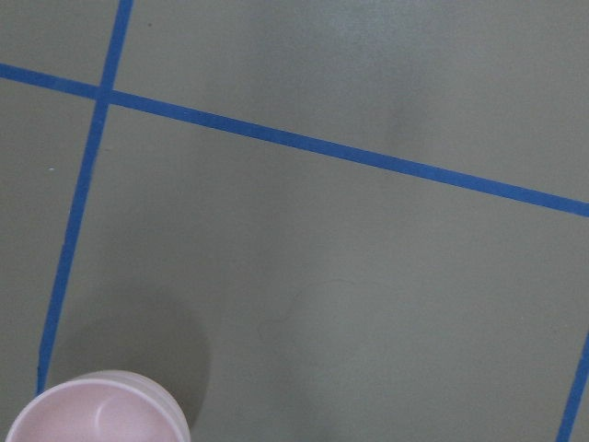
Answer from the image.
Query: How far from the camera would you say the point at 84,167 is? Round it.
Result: 0.31 metres
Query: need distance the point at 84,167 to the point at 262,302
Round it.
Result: 0.17 metres
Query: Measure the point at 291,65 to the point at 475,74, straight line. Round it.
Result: 0.14 metres
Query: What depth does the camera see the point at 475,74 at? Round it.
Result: 0.32 metres
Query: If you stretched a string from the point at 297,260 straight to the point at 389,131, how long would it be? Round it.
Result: 0.12 metres
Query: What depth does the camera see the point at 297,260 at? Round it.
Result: 0.32 metres
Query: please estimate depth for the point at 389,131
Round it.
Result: 0.32 metres
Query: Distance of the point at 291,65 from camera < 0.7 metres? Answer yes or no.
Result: yes
